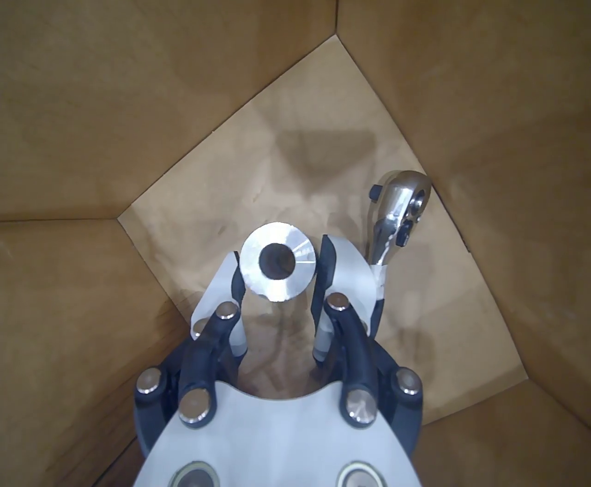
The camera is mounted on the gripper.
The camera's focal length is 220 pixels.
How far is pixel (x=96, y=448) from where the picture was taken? I'd estimate 0.101 meters.
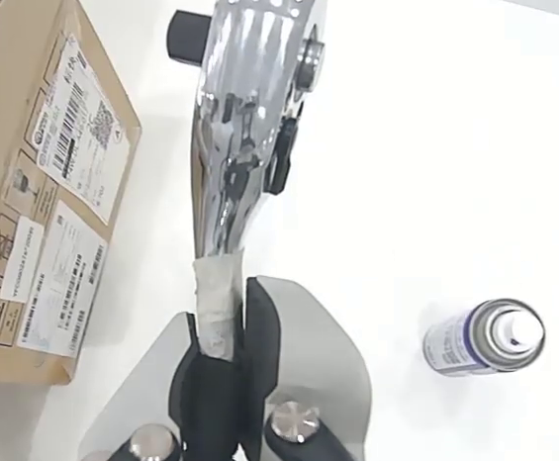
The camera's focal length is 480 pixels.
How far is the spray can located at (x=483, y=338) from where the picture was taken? I'd estimate 0.285 meters.
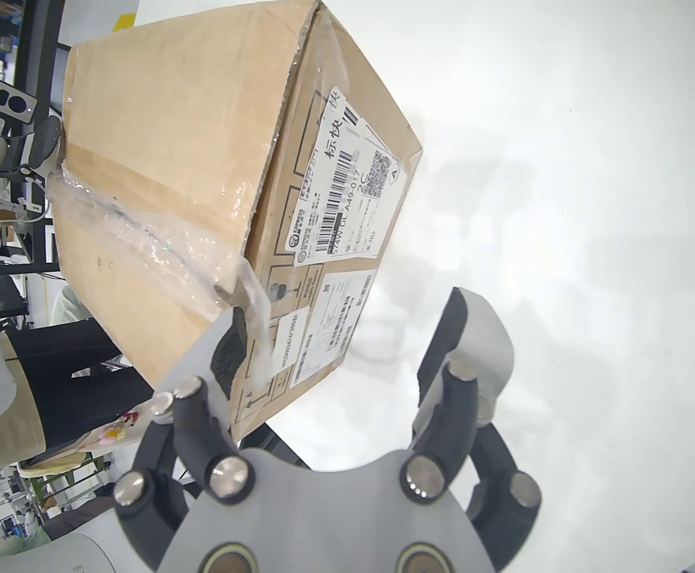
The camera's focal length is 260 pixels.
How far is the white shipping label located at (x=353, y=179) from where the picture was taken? I'd estimate 0.158 meters.
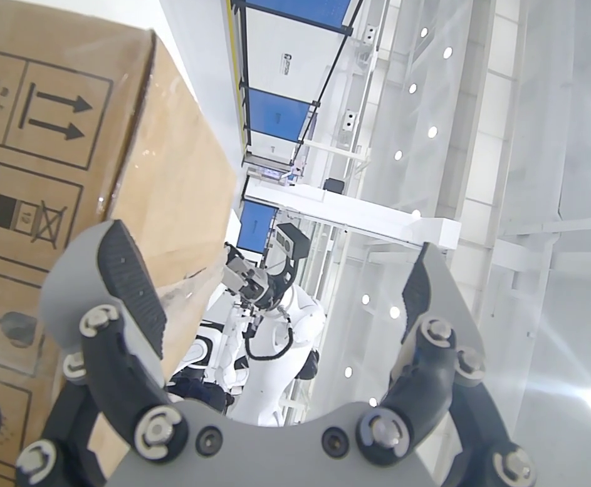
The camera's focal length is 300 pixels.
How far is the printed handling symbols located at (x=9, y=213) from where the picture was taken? I'd estimate 0.097 meters.
